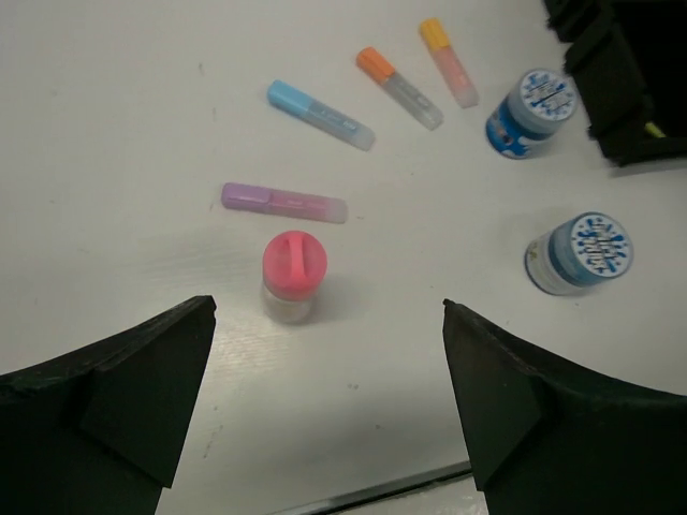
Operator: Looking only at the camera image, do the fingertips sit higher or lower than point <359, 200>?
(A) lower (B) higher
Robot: A
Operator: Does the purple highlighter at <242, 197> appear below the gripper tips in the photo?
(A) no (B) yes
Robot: A
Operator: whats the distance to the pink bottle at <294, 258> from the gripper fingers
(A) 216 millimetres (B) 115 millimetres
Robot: B
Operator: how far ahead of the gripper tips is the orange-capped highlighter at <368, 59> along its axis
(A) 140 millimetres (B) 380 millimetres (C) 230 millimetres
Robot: B
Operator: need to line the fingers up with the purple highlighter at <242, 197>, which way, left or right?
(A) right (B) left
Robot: B
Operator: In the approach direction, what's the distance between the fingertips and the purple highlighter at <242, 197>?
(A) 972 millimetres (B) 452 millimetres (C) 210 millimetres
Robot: C
